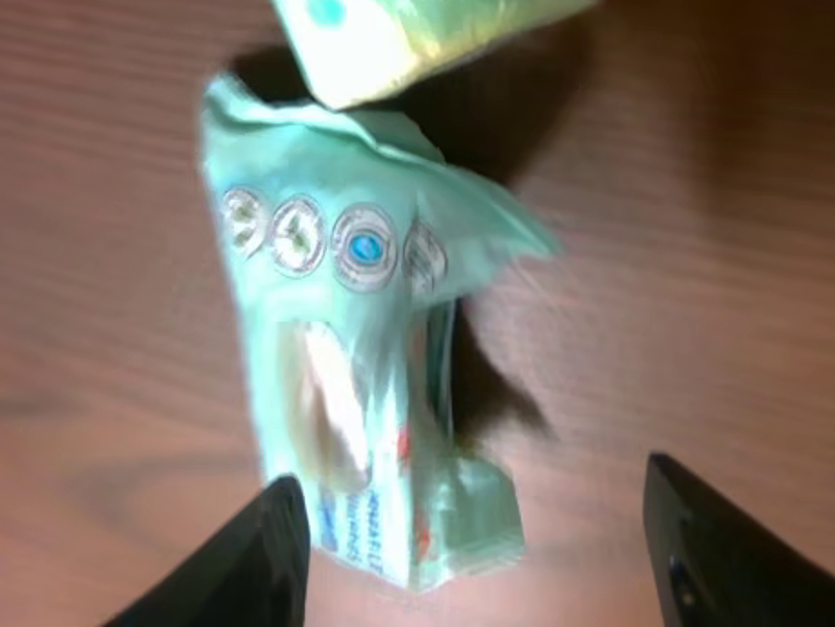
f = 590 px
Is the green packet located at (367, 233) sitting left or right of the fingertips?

For the green packet located at (367, 233), it's left.

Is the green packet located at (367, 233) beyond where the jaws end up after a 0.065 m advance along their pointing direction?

no

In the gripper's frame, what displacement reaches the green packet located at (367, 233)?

Move 0.016 m left, 0.038 m up and 0.027 m forward.

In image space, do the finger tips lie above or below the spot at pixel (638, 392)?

The finger tips appear below the spot at pixel (638, 392) in the photo.

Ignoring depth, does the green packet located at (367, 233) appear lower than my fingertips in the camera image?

No.

